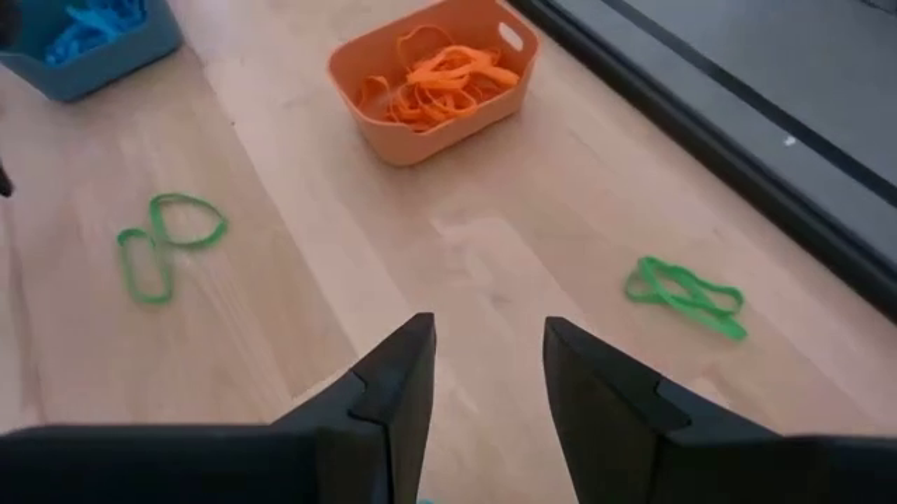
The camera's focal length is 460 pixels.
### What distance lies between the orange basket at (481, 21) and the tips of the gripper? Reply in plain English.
352 millimeters, roughly.

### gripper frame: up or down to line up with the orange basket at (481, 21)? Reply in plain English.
It's up in the gripper's frame.

